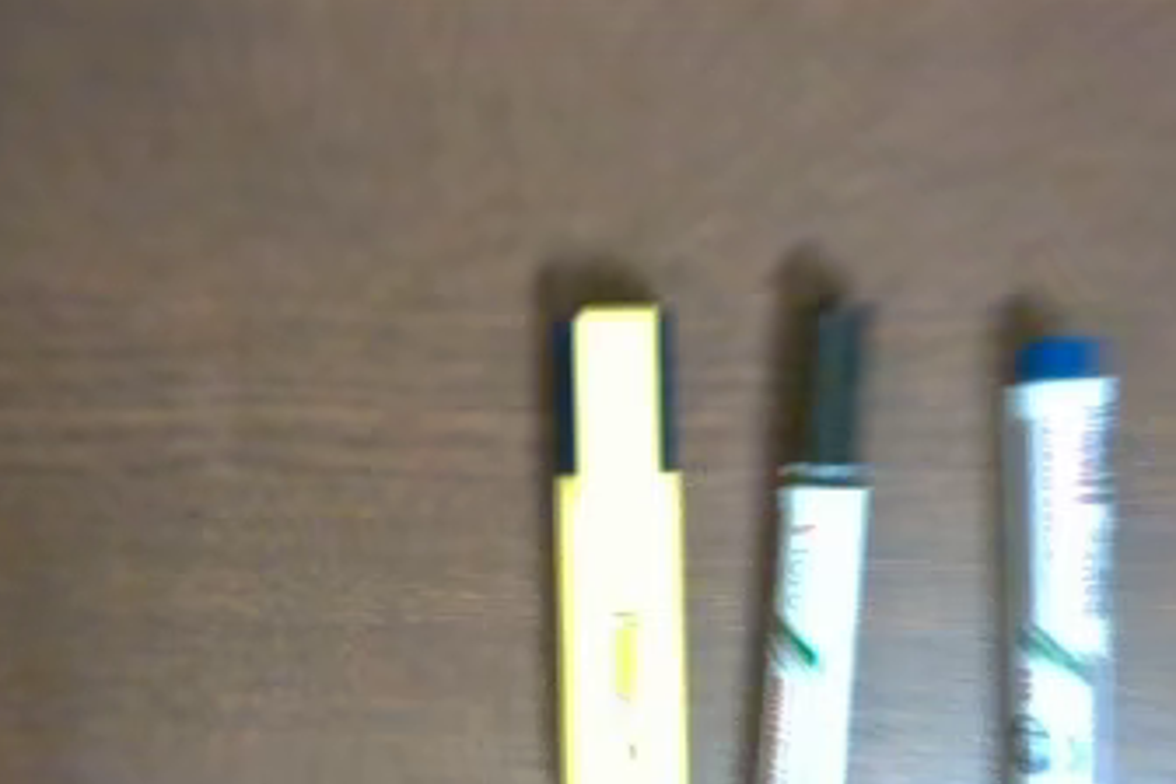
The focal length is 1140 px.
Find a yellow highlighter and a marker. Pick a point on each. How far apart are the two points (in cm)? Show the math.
Yellow highlighter: pixel (621, 645), depth ≈ 24.1 cm
Marker: pixel (1058, 477), depth ≈ 23.9 cm
Offset across the image ≈ 9.9 cm
Depth offset = 24.1 − 23.9 = 0.2 cm
Total distance = √(offset across the image² + depth offset²) = √(9.9² + 0.2²) = 9.9 cm
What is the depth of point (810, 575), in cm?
24.0
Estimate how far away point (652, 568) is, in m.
0.24
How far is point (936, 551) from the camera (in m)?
0.25
